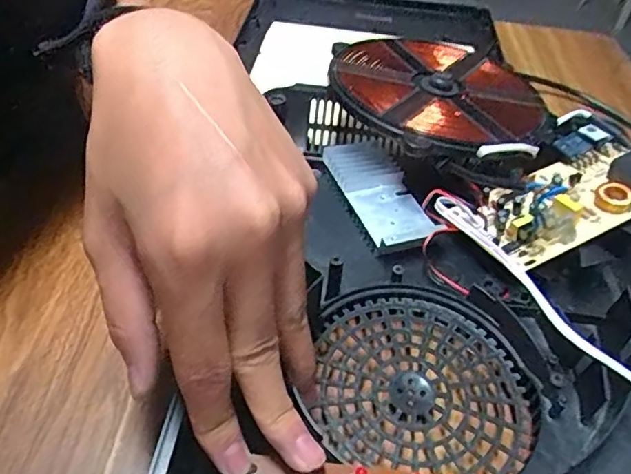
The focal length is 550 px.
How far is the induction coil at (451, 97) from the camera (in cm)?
40.6
